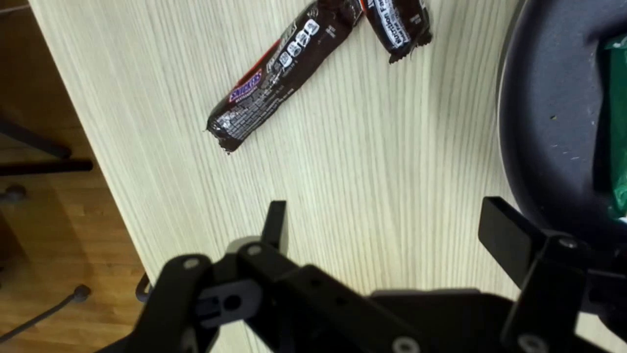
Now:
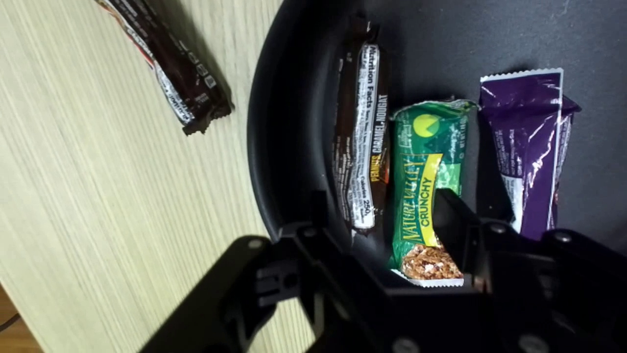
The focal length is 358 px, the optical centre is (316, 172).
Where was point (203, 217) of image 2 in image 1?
[368, 164]
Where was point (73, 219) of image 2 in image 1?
[223, 169]
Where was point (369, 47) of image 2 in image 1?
out of view
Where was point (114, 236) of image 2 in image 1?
[264, 187]
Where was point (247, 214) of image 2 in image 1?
[419, 159]
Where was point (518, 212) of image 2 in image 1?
out of view
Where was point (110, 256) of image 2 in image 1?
[255, 208]
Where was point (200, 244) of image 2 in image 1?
[358, 195]
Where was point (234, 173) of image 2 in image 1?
[415, 112]
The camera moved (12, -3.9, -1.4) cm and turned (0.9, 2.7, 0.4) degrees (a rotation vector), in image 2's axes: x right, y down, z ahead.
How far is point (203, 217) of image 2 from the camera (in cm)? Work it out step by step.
Match in image 1: (368, 164)
Lens distortion: small
With the camera's turn undone = (368, 164) rotated by (-0.9, -2.7, -0.4) degrees = (351, 169)
Disparity in x = 351 - 203 = 148 px
Pixels from centre = 351 - 316 = 35 px
Depth = (focal length * move right - pixels from centre * move ahead) / disparity = (358 * 12 - 35 * (-1.4)) / 148 = (4296 - (-49)) / 148 = 4345 / 148 = 29.4 cm
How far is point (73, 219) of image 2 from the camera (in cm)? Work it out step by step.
Match in image 1: (223, 169)
Lens distortion: small
With the camera's turn undone = (223, 169) rotated by (-0.9, -2.7, -0.4) degrees = (205, 175)
Disparity in x = 205 - 73 = 132 px
Pixels from centre = 205 - 316 = -111 px
Depth = (focal length * move right - pixels from centre * move ahead) / disparity = (358 * 12 - (-111) * (-1.4)) / 132 = (4296 - 155.4) / 132 = 4140.6 / 132 = 31.4 cm
